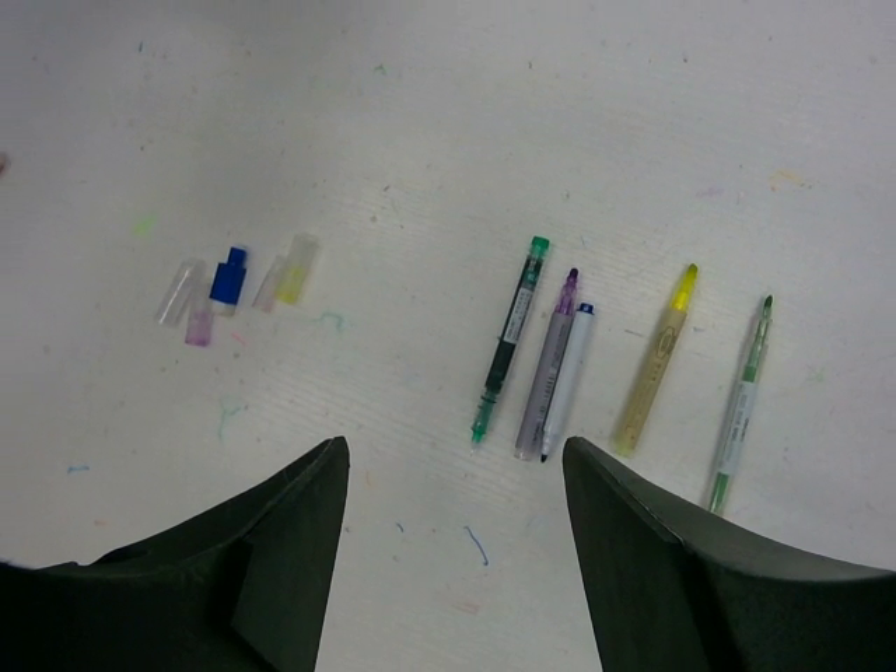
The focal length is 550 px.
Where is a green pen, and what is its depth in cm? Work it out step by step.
Position in the image: (539, 245)
Edges: (474, 443), (542, 238)
Apparent size = √((542 - 474)² + (443 - 238)²) = 216 px
Real size ≈ 11.6 cm
Depth = focal length · real size / apparent size = 550 · 11.6 / 216 = 29.5 cm
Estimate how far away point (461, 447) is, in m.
0.307
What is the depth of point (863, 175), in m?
0.273
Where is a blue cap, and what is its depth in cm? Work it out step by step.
Position in the image: (231, 273)
Edges: (222, 303), (237, 247)
Apparent size = √((237 - 222)² + (303 - 247)²) = 58 px
Real size ≈ 3.4 cm
Depth = focal length · real size / apparent size = 550 · 3.4 / 58 = 32.2 cm
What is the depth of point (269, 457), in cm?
32.6
